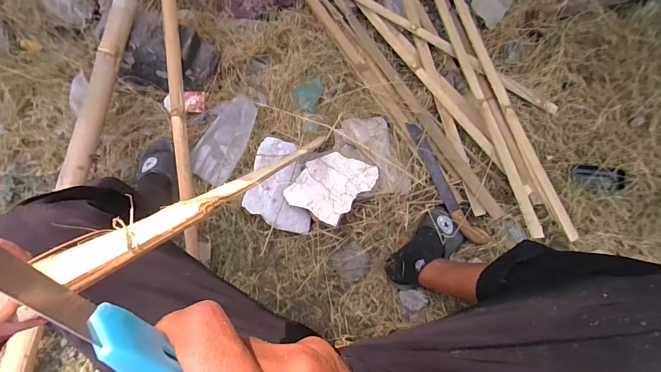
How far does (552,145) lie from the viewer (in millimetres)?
824

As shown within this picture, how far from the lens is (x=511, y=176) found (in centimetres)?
76.9

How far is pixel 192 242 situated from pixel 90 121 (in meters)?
0.33

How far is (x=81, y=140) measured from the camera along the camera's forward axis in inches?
27.70

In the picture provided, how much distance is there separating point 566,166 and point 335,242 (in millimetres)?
585

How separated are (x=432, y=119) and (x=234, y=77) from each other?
20.81 inches

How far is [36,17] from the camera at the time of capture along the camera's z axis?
0.97 meters

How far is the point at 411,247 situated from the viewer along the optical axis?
2.382ft

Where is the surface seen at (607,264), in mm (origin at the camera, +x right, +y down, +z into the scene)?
(348, 99, 426)

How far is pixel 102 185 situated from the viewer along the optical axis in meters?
0.54

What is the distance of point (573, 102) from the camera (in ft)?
2.76

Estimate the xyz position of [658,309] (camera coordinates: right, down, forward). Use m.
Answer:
(0.345, 0.130, 0.356)

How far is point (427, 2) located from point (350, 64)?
373 millimetres

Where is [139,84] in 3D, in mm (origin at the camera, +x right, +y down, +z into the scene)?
(-486, -258, 861)

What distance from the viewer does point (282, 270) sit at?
2.555ft

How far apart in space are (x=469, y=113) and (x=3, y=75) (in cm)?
115.5

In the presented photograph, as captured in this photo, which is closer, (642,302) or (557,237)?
(642,302)

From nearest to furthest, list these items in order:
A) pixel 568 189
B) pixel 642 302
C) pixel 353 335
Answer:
pixel 642 302 < pixel 353 335 < pixel 568 189

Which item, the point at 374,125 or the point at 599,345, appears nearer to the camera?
the point at 599,345

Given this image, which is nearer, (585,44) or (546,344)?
(546,344)

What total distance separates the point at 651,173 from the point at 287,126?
0.90 m

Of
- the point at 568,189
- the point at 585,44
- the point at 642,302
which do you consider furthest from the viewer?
the point at 585,44

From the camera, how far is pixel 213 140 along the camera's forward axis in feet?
2.68
